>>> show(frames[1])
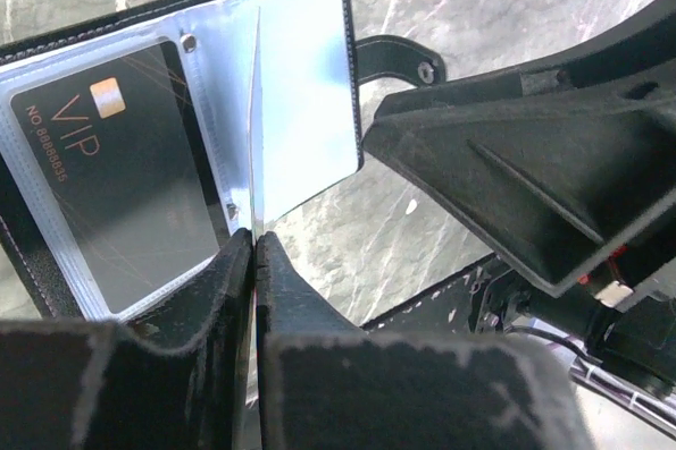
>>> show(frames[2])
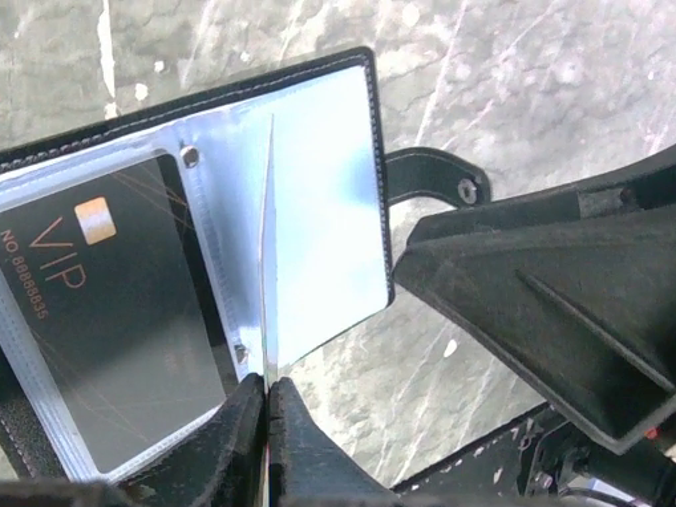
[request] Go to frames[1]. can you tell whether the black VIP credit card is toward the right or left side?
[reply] left
